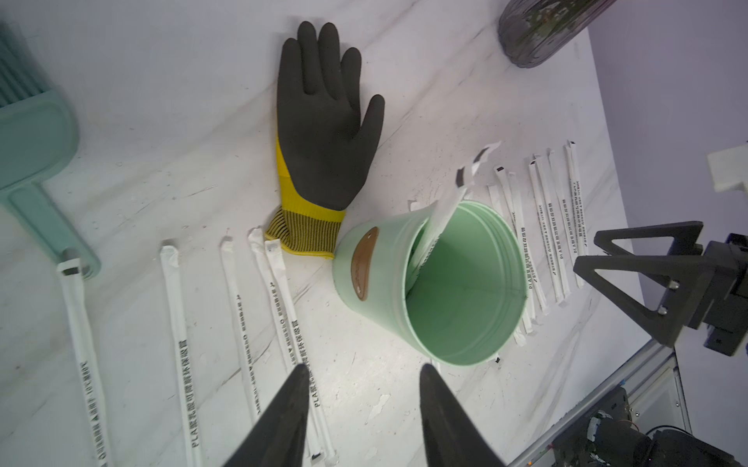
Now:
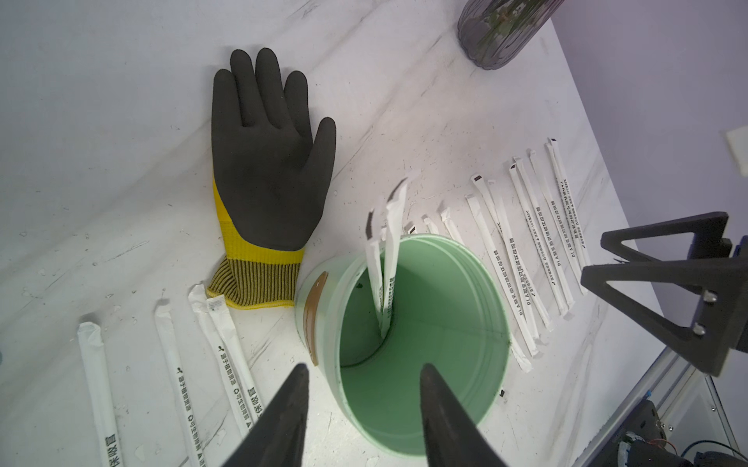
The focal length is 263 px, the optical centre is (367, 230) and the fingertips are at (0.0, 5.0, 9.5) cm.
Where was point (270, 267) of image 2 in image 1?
[317, 222]
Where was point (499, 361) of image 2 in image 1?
[516, 311]
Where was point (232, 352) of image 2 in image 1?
[281, 288]
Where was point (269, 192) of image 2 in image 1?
[322, 155]
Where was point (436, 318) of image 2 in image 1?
[459, 280]
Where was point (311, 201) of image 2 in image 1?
[357, 169]
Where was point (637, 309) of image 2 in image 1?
[617, 294]
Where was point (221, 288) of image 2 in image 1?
[276, 233]
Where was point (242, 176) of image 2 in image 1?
[301, 138]
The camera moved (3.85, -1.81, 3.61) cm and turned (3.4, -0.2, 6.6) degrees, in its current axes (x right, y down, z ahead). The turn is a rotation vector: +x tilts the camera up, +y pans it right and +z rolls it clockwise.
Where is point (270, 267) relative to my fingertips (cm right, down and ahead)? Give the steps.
Match in image 1: (317, 222)
Lens distortion: small
Without the rotation = (317, 222) rotated by (-3.4, 0.2, -6.6) degrees = (318, 243)
Disparity in x = 318 − 270 = 48 px
Pixels from centre = 318 − 367 = -49 px
Depth = (focal length × move right − pixels from centre × move ahead) / disparity = (263 × 3.85 − (-49) × 3.61) / 48 = (1012.55 − (-176.89)) / 48 = 1189.44 / 48 = 24.8 cm
Right of the camera ≈ -9.2 cm
Down from the camera ≈ 3.3 cm
Offset = (right, down, depth) − fingertips = (-9.2, 3.3, 24.8) − (0.0, 5.0, 9.5) = (-9.2, -1.7, 15.3) cm
Would the fingertips close on that exact spot? no
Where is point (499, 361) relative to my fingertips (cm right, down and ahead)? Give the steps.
Match in image 1: (516, 311)
Lens distortion: small
Without the rotation = (516, 311) rotated by (-3.4, 0.2, -6.6) degrees = (529, 310)
Disparity in y = 310 − 361 = -51 px
Pixels from centre = 310 − 230 = 80 px
Depth = (focal length × move down − pixels from centre × move ahead) / disparity = (263 × (-1.81) − 80 × 3.61) / (-51) = (-476.03 − 288.8) / (-51) = -764.83 / (-51) = 15.0 cm
Right of the camera ≈ 7.5 cm
Down from the camera ≈ 7.0 cm
Offset = (right, down, depth) − fingertips = (7.5, 7.0, 15.0) − (0.0, 5.0, 9.5) = (7.5, 2.0, 5.5) cm
Would the fingertips close on that exact spot? no
